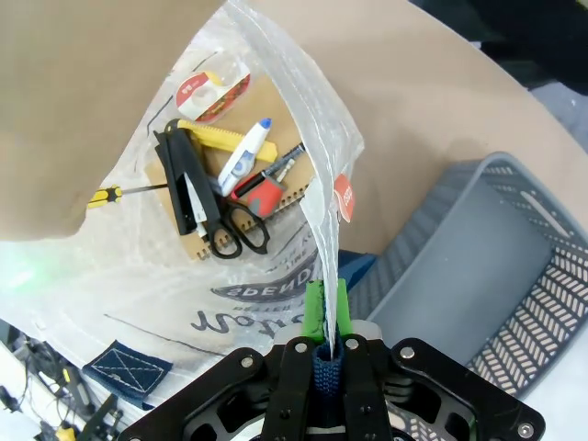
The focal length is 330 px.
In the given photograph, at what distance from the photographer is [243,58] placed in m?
0.374

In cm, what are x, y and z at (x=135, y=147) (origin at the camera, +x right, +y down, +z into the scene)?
(-21.8, -10.5, 40.1)

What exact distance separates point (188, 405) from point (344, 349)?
5.1cm

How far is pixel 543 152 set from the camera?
34.5 cm

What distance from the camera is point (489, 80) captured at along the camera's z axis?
341 millimetres

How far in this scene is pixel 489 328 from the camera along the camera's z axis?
384mm

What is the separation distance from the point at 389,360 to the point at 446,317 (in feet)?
1.119

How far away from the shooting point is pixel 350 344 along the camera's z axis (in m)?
0.104

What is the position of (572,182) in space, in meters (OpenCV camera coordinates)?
(0.373, -0.060, 0.343)

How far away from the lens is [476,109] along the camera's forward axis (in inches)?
13.80

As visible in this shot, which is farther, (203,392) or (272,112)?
(272,112)

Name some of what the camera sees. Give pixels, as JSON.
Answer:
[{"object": "notebook", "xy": [266, 91]}]

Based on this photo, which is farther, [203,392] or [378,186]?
[378,186]

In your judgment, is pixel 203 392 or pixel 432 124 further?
pixel 432 124

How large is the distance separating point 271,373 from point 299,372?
0.012 metres

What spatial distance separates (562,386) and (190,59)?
73.0 centimetres

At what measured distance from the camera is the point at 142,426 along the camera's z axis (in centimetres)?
6.9

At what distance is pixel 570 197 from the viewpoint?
0.347 m
